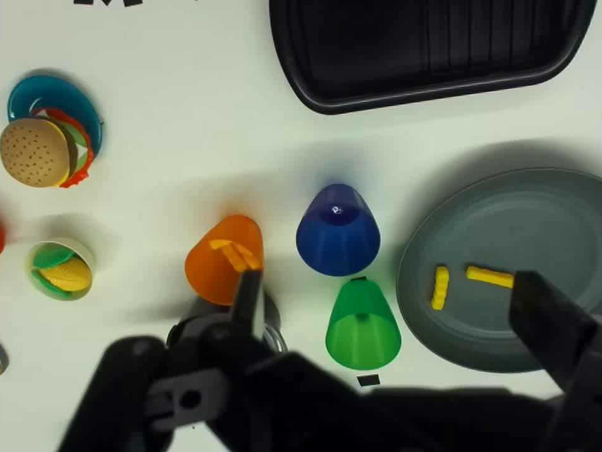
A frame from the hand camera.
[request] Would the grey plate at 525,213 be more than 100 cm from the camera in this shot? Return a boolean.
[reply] False
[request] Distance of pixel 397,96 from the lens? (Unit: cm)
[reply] 41.3 cm.
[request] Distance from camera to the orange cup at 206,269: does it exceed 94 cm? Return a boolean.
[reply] False
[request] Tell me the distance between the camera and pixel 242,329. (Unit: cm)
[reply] 11.9 cm.
